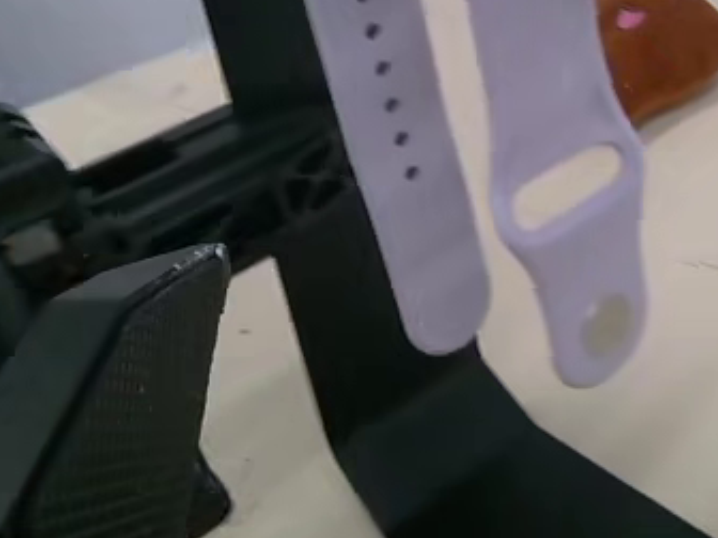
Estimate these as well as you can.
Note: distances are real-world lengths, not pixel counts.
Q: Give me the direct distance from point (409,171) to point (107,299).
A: Roughly 75 mm.
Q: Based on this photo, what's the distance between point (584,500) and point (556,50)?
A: Roughly 121 mm.
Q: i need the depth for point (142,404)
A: Roughly 78 mm.
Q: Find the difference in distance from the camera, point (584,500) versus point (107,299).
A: Roughly 126 mm.
